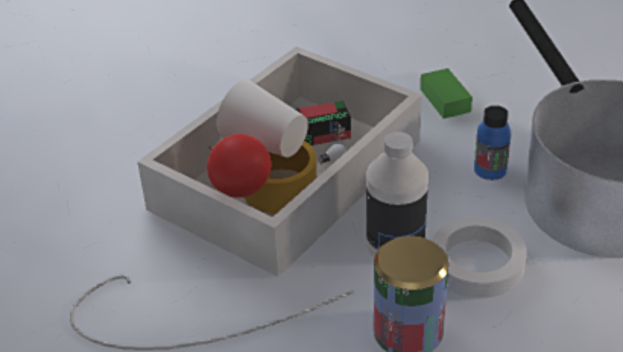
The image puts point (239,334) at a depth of 105cm.
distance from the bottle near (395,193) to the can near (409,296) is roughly 14cm
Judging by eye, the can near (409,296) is 95cm from the camera.
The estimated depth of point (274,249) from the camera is 109cm.
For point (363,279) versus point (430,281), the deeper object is point (363,279).
